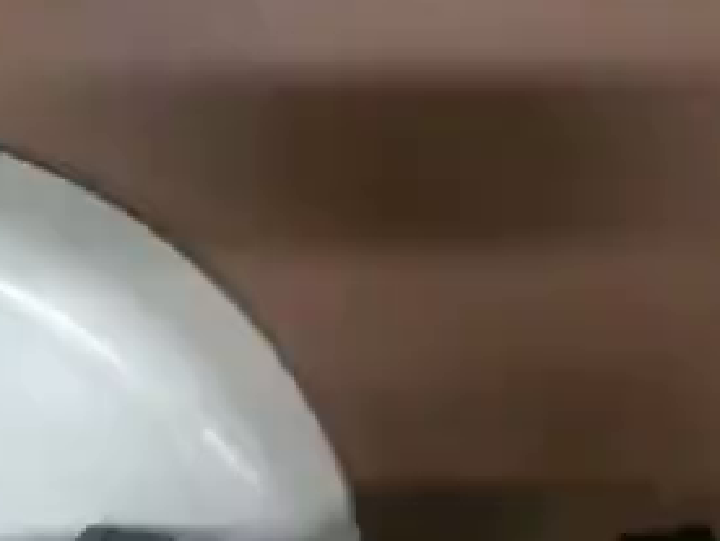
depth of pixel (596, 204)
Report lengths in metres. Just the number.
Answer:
0.170
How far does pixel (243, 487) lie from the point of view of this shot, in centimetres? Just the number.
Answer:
16.4
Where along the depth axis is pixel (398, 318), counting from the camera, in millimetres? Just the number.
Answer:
178
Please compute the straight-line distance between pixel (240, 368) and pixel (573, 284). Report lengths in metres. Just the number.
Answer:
0.058
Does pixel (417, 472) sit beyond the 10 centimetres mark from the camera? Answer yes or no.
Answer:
yes
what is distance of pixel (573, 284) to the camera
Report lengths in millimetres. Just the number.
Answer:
174
